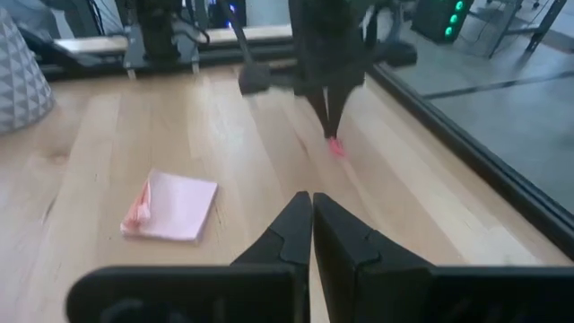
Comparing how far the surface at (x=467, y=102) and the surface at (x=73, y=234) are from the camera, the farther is the surface at (x=467, y=102).
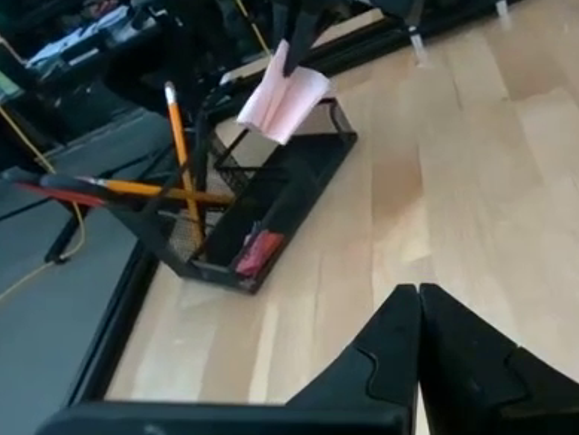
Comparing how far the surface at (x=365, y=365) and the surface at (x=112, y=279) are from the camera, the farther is the surface at (x=112, y=279).
